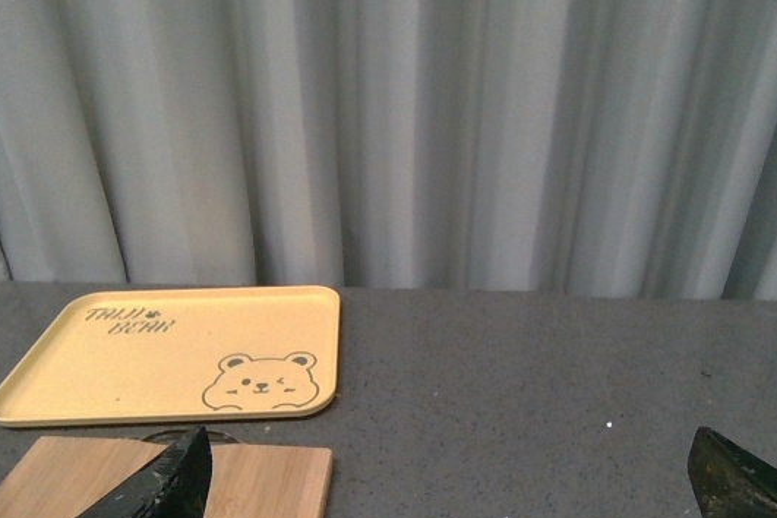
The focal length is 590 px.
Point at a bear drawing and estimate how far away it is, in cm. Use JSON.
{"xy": [250, 384], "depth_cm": 55.4}
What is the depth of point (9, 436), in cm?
49.7
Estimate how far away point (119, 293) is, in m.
0.704
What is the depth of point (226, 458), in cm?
44.4
